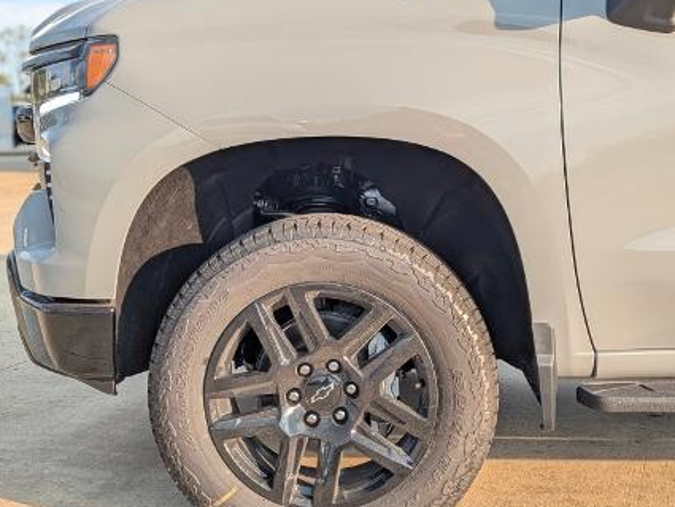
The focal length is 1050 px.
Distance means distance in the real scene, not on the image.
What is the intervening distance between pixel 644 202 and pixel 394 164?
72 cm

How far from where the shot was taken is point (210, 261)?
2799 millimetres

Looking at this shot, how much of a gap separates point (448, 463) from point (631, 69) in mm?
1097

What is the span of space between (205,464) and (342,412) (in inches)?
15.2

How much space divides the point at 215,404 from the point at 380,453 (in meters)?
0.45

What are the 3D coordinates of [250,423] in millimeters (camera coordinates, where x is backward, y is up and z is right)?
(-2756, -444, -228)

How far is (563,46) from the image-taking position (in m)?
2.61

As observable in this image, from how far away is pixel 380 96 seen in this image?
104 inches

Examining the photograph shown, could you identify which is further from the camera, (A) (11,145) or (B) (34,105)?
(A) (11,145)

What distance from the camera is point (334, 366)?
2.72 metres

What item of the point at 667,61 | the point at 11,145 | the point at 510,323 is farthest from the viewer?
the point at 11,145

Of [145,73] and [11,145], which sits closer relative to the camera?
[145,73]

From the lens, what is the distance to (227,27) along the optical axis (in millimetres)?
2733

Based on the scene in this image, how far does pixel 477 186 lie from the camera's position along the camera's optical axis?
2.83m

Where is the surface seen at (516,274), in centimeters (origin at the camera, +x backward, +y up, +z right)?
(-283, -6, 49)

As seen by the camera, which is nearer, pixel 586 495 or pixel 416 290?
pixel 416 290

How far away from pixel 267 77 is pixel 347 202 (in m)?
0.58

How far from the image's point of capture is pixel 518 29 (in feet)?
8.61

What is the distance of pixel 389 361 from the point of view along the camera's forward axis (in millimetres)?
2704

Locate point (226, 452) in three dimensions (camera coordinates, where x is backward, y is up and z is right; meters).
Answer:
(-2.79, -0.52, -0.29)

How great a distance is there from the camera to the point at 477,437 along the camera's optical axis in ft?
8.88

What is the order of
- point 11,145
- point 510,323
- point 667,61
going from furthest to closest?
1. point 11,145
2. point 510,323
3. point 667,61

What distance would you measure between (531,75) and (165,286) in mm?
1211
